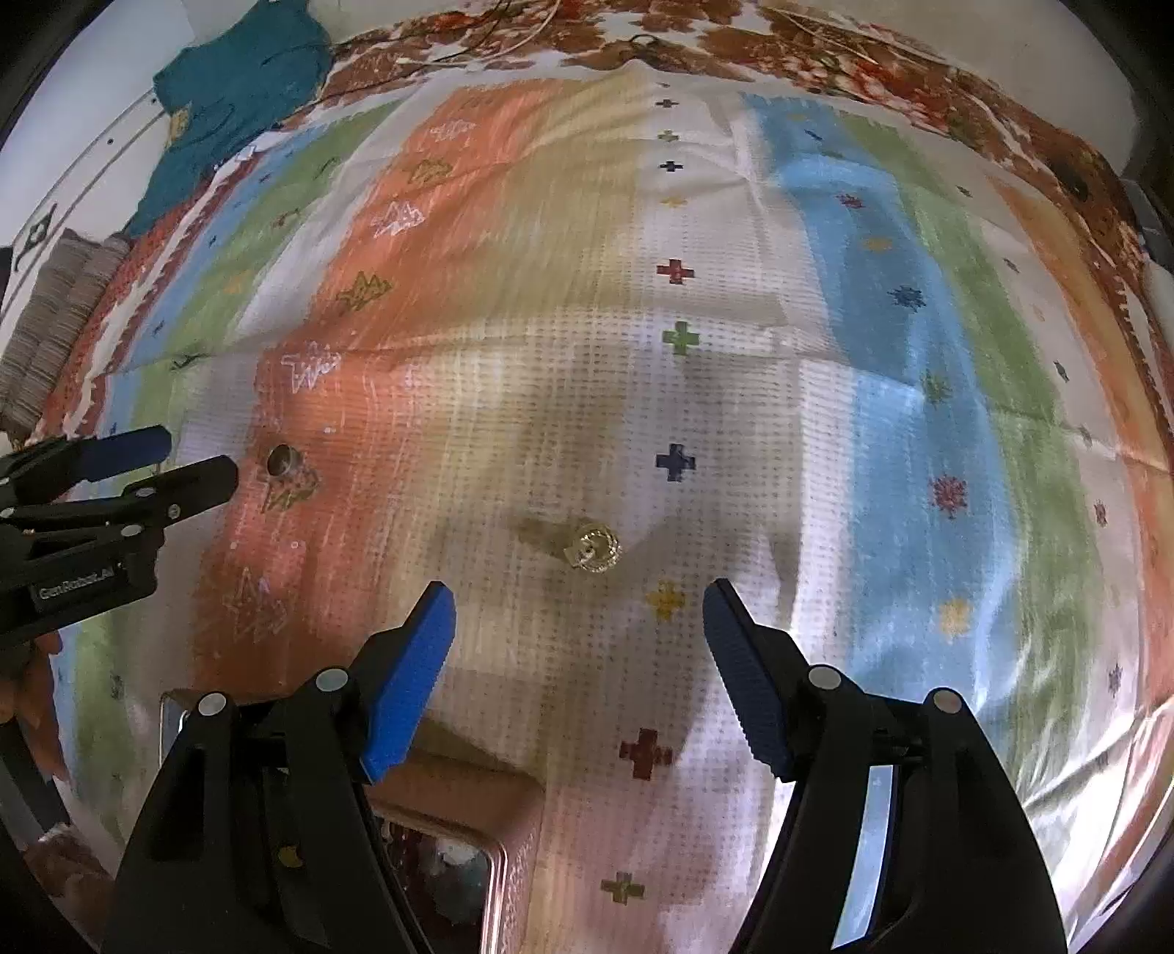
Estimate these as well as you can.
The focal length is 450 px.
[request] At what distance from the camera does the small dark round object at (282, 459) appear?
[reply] roughly 7.8 inches
